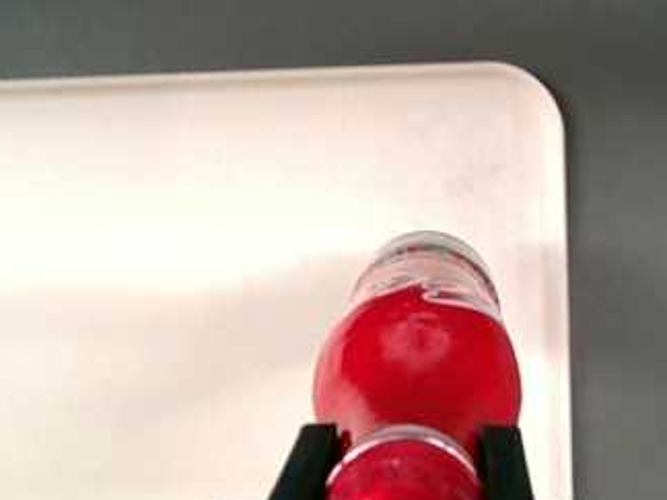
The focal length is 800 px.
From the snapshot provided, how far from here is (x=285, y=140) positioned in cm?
39.8

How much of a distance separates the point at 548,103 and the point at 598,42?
0.129 ft

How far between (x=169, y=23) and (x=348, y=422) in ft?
0.986

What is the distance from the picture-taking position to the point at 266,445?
0.417 m

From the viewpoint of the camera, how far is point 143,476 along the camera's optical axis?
42.9 cm

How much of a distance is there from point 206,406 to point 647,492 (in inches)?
8.91

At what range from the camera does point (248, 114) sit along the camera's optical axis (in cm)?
39.9

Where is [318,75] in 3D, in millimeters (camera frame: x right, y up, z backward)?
(-7, 86, -391)

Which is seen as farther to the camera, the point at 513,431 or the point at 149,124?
the point at 149,124

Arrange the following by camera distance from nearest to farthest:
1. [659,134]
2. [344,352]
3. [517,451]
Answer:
[517,451] < [344,352] < [659,134]

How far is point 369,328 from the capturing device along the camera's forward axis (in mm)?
177

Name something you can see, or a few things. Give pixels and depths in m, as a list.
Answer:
- tray (91, 301): 0.423 m
- bottle (414, 361): 0.161 m

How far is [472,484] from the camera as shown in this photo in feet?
0.400

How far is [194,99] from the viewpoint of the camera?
40.3cm

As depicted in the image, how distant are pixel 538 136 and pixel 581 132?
22 millimetres

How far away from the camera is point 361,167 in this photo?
15.47 inches

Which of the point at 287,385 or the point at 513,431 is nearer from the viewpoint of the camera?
the point at 513,431

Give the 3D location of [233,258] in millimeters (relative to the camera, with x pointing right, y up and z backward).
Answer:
(-49, -4, -409)
